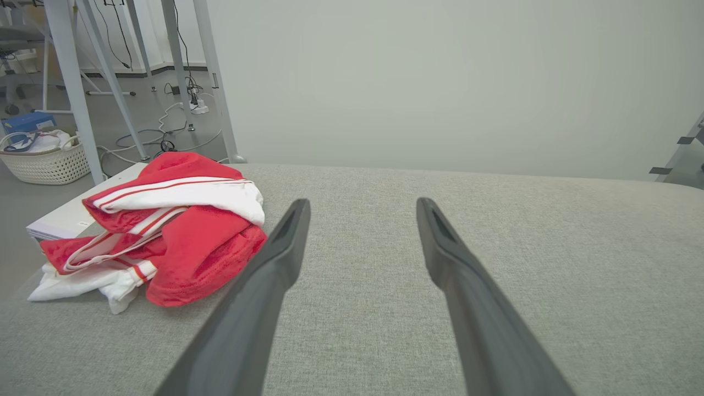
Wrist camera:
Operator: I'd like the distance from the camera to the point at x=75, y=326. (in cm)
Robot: 21.6 centimeters
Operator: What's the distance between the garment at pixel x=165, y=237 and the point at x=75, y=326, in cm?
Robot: 11.4 centimeters
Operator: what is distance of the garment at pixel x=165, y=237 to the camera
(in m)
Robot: 0.222 meters
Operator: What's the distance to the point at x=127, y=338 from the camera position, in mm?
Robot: 210 millimeters
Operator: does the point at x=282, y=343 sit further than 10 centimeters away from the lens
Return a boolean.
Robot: True
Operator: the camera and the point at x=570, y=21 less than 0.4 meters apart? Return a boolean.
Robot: False
